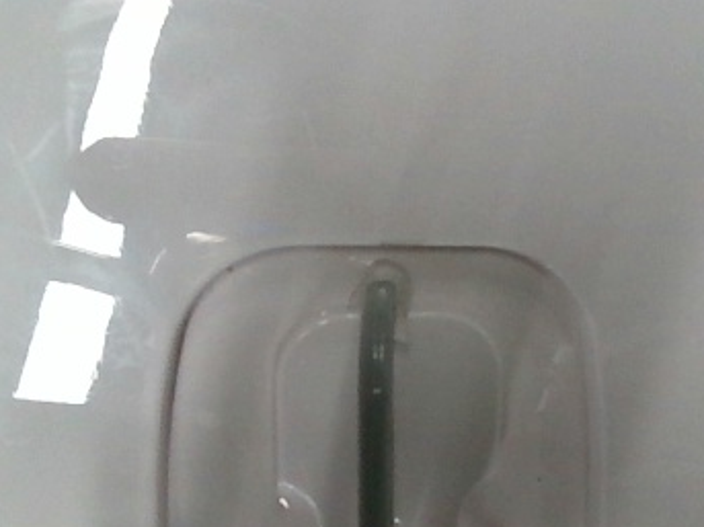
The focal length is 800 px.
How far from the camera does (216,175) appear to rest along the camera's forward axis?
176mm

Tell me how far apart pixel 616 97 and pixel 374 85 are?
0.05m

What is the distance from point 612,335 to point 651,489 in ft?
0.13

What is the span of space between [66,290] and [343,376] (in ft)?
0.20

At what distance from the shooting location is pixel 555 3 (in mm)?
170

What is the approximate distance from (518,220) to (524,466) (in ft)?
0.19

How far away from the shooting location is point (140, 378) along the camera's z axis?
0.577 feet

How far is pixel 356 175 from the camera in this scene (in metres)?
0.18

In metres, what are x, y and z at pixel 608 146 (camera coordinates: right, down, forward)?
(0.057, -0.026, 0.174)

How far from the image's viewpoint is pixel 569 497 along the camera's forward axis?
0.18m

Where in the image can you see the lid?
[672, 144]

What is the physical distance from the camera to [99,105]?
17.6 cm

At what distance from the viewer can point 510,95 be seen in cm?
17.3

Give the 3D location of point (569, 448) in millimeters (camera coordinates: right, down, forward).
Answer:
(51, 43, 179)

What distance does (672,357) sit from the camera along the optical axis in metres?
0.18
